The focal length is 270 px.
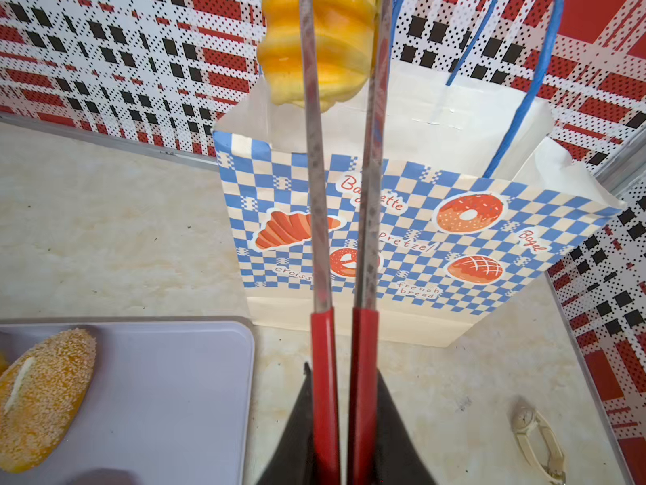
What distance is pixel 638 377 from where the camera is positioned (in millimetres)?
362

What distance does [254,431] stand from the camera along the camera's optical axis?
30.7cm

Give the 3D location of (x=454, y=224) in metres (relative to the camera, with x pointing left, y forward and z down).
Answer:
(-0.099, 0.196, -0.013)

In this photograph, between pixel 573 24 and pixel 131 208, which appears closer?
pixel 573 24

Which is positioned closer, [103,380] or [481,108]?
[481,108]

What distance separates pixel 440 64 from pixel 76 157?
24.87 inches

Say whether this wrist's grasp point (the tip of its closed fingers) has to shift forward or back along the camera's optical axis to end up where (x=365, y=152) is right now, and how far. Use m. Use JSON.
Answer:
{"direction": "back", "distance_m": 0.021}

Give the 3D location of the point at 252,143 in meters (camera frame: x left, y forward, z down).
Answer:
(0.040, 0.158, -0.053)

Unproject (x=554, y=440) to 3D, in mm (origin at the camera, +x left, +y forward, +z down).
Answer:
(-279, 310, 223)

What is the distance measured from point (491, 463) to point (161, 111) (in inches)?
28.83

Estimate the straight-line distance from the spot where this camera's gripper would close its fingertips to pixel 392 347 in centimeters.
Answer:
30.7

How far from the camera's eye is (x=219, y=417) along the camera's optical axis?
0.310 meters

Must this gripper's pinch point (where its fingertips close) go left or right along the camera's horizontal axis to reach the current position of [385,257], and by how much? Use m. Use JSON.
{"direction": "right", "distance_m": 0.050}

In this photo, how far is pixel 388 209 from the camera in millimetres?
190

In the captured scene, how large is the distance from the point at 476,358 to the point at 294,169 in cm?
37.5

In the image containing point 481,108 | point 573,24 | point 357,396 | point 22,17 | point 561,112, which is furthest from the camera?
point 22,17

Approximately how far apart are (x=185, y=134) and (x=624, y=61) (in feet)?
2.376

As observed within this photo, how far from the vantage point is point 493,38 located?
1.134 feet

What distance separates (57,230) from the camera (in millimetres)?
425

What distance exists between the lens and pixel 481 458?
12.22 inches

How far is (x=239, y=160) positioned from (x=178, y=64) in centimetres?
42.1

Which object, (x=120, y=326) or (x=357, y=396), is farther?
(x=120, y=326)

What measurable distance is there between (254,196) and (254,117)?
47mm

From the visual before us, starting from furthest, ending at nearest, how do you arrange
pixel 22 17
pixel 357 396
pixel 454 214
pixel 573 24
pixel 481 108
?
pixel 22 17
pixel 573 24
pixel 481 108
pixel 454 214
pixel 357 396

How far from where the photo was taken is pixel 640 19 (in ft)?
0.971

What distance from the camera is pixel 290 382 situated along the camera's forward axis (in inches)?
13.30

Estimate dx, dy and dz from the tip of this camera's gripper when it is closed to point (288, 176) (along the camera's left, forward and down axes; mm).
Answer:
(27, 77, -88)
